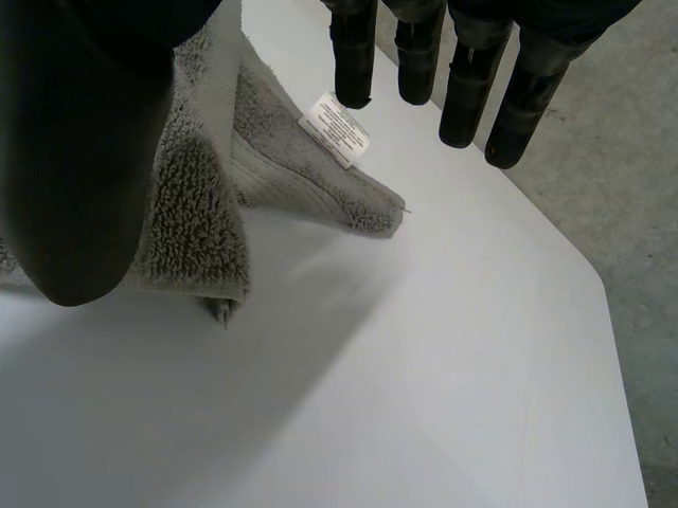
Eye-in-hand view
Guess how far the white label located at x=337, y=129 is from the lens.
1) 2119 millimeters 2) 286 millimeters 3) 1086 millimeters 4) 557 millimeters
2) 286 millimeters
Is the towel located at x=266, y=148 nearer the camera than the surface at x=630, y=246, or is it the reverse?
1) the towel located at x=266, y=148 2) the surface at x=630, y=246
1) the towel located at x=266, y=148
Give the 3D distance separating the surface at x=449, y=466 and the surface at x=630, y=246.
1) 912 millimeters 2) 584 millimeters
2) 584 millimeters
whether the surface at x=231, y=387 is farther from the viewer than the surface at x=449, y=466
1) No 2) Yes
1) No
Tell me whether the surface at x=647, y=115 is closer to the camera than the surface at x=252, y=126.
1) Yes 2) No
2) No
